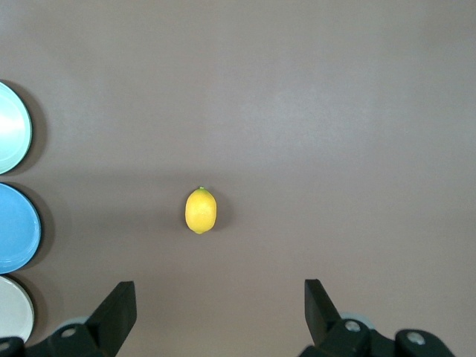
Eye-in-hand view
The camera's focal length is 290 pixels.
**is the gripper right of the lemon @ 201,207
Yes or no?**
Yes

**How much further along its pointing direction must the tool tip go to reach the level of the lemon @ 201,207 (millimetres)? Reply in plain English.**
The remaining forward travel before the fingers are even with the lemon @ 201,207 is 377 mm.

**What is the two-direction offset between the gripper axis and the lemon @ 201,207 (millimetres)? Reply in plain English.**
To line the gripper up with the lemon @ 201,207 in its own frame, it should move 58 mm to the left and 37 mm down.

